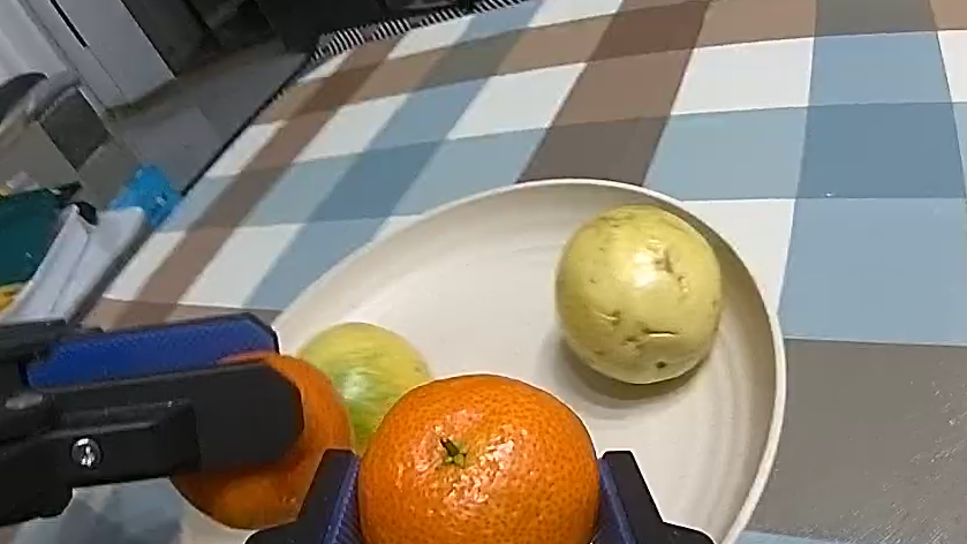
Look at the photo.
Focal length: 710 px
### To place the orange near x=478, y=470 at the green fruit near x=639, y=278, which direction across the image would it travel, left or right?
right

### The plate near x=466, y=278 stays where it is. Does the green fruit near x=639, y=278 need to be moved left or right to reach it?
left

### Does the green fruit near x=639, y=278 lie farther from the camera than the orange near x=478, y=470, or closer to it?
farther

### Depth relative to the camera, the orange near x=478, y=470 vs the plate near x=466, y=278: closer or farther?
closer

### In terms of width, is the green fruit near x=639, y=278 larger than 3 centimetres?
yes

